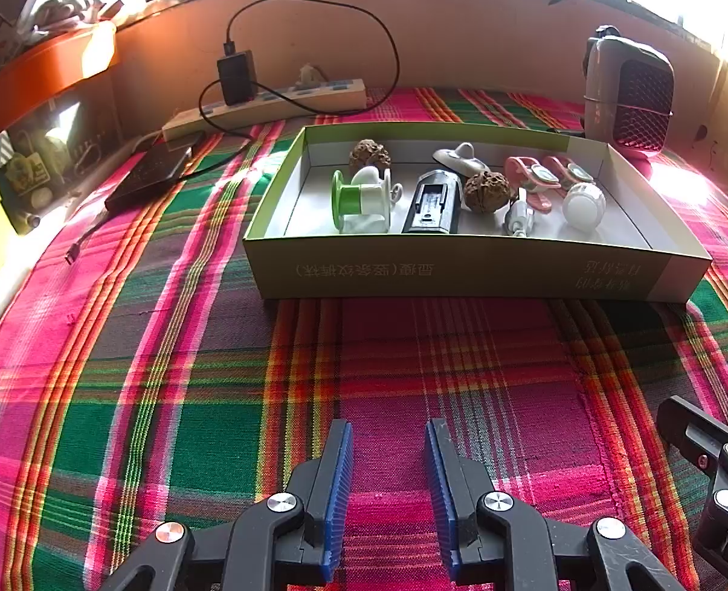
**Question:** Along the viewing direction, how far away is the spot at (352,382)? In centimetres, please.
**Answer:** 14.2 centimetres

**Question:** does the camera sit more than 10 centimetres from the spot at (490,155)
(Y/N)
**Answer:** Y

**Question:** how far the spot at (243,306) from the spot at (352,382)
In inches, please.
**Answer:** 2.8 inches

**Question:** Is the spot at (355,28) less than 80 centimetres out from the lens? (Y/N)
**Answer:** Y

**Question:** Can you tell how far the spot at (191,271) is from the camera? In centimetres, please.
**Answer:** 20.0 centimetres

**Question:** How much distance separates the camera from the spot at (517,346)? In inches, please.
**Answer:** 5.8 inches

